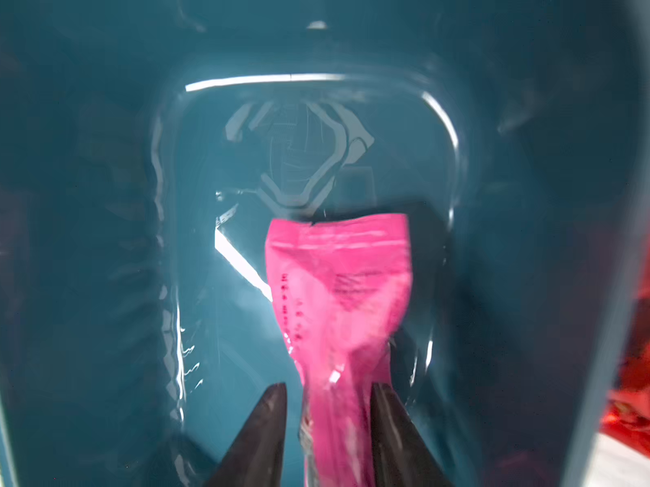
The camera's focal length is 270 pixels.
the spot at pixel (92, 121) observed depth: 10.0 cm
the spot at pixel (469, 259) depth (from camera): 11.0 cm
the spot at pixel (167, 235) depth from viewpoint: 13.3 cm
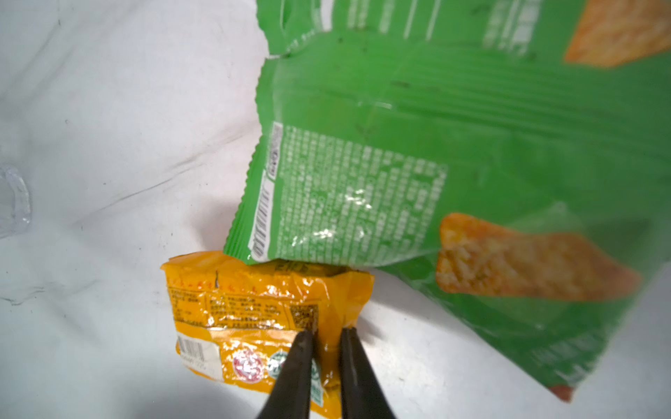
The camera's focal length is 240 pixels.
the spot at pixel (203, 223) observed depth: 13.8 cm
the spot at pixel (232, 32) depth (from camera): 11.8 cm
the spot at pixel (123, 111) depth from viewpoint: 15.3 cm
